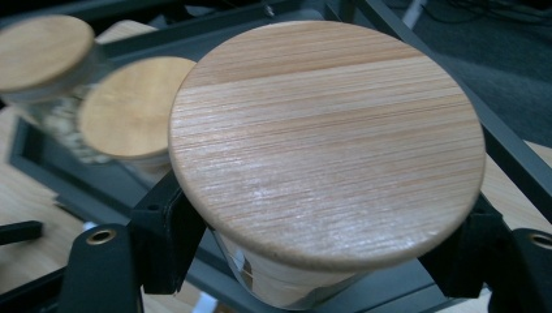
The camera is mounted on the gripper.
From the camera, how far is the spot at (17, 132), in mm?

214

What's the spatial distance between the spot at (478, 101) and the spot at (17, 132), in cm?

32

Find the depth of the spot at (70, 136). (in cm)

19

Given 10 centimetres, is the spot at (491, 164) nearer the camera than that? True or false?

false

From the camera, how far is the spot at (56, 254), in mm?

299

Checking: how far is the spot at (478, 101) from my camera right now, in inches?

6

